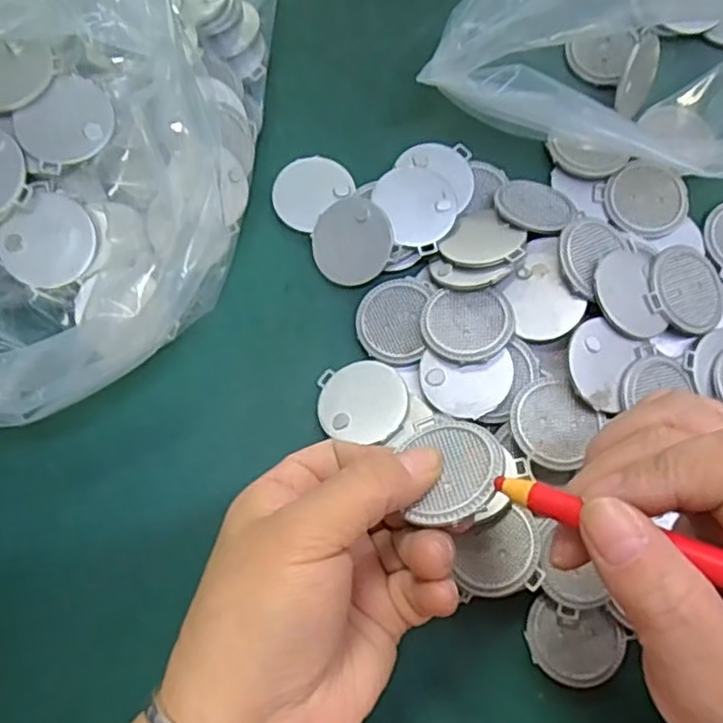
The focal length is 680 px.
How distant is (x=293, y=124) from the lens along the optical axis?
350 millimetres

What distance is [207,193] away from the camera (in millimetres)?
314

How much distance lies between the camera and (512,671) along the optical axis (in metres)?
0.286

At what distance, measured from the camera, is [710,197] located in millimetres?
342

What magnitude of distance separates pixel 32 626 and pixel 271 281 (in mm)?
187

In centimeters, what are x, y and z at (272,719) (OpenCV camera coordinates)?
(-2.5, 10.0, 18.9)

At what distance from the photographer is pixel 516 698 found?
0.283 metres

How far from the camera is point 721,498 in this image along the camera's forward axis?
16.5cm

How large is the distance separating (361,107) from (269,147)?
54 millimetres

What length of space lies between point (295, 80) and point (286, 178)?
0.059 metres

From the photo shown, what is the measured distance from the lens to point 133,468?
0.309 metres

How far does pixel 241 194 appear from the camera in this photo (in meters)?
0.329

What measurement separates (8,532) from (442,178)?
258mm

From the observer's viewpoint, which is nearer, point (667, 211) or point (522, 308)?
point (522, 308)

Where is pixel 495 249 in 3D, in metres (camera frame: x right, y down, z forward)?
(0.062, -0.051, 0.311)

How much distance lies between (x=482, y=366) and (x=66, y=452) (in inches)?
7.57

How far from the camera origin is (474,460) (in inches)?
8.77

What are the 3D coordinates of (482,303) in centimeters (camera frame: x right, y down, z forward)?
(5.5, -2.6, 30.6)

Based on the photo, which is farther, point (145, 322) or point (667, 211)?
point (667, 211)

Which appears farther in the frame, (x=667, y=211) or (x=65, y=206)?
(x=667, y=211)

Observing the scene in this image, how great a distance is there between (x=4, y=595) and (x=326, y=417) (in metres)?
0.159
